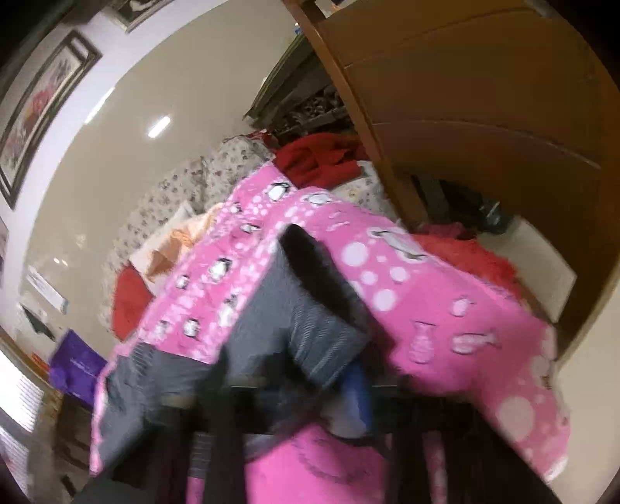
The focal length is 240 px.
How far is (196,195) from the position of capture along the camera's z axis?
36.63 inches

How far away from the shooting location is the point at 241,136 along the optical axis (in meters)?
0.92

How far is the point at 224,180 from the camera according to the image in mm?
927

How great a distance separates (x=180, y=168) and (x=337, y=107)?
772 mm

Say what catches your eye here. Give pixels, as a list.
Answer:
- blanket [445,310]
- wooden door [484,97]

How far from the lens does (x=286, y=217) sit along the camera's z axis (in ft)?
0.91

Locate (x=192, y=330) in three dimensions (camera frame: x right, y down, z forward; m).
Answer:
(-0.200, 0.094, 0.357)

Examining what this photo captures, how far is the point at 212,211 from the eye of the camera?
2.339ft

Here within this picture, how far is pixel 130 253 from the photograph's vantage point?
0.94m

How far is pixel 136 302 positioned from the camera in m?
0.89

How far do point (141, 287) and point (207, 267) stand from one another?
0.76 m

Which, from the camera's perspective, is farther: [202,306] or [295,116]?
[295,116]

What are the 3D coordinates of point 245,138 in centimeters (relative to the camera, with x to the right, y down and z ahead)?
(-29.7, -60.1, 91.0)

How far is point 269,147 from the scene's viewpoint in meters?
0.99

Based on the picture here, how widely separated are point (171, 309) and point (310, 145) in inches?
18.88

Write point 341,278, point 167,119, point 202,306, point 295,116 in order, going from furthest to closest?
point 167,119 > point 295,116 > point 202,306 > point 341,278

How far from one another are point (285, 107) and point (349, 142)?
0.40 meters

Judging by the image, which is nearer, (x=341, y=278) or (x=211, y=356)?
(x=341, y=278)
